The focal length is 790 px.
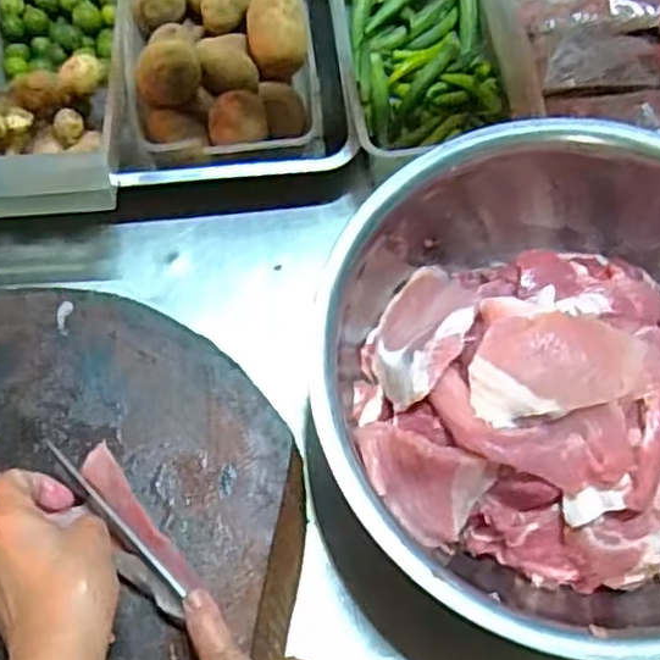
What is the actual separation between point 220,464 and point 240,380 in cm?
6.1

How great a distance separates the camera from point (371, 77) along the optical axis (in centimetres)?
72.7

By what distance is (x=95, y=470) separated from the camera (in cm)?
46.7

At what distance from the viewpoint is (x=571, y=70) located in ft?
2.26

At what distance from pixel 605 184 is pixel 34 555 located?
0.57 meters

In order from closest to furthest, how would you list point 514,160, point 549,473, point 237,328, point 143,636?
point 143,636, point 549,473, point 237,328, point 514,160

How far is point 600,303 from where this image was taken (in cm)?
58.1

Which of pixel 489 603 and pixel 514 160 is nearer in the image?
pixel 489 603

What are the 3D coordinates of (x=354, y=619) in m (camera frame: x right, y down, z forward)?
(0.018, 0.213, 0.583)

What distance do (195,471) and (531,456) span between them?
0.22 metres

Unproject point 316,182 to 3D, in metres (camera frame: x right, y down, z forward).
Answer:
(-0.012, -0.133, 0.717)

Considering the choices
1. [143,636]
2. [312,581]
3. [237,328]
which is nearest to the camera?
[143,636]

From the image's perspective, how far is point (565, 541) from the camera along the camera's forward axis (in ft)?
1.80

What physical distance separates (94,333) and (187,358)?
6.9cm

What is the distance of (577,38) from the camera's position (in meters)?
0.70

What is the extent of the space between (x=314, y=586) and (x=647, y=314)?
1.046ft

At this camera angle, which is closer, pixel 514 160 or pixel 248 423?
pixel 248 423

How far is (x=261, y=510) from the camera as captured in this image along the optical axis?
0.51 m

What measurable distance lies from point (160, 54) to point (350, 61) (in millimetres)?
163

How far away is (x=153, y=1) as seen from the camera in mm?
706

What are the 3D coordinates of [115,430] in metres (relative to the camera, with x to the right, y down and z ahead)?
(-0.145, 0.068, 0.532)

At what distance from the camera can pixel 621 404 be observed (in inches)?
20.95

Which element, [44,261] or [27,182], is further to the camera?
[44,261]
